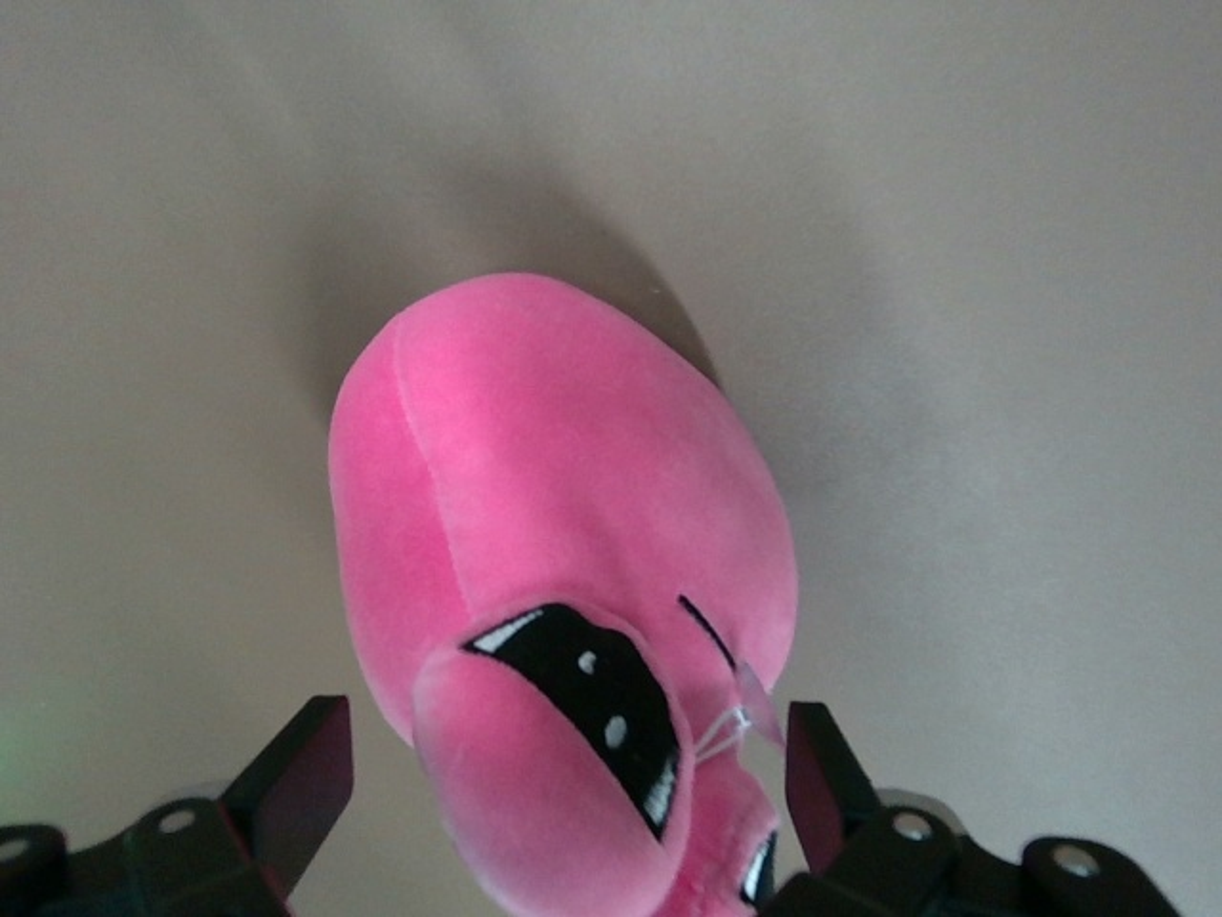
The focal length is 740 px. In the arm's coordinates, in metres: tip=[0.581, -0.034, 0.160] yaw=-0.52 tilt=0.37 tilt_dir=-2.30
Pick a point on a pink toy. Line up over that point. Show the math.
Pink toy: pixel (566, 549)
Going straight down, the gripper lands at: (619, 460)
Gap right in the picture ≈ -0.001 m
Gap up in the picture ≈ 0.041 m (as if seen from straight overhead; perspective puts the point's pixel below the landing spot)
Picture right, in the arm's axes = (cos(yaw), sin(yaw)) = (cos(-0.52), sin(-0.52)) = (0.868, -0.497)
Picture up, in the arm's axes = (-sin(yaw), cos(yaw)) = (0.497, 0.868)
Move = gap right × picture right + gap up × picture up = -0.001 × (0.868, -0.497) + 0.041 × (0.497, 0.868) = (0.020, 0.036) m
Target = tip + move = (0.581, -0.034) + (0.020, 0.036) = (0.601, 0.002) m
Length of the move = √(0.020² + 0.036²) = 0.041 m
Lined up to begin with (within 0.02 m)? 0.041 ≥ 0.02, so no
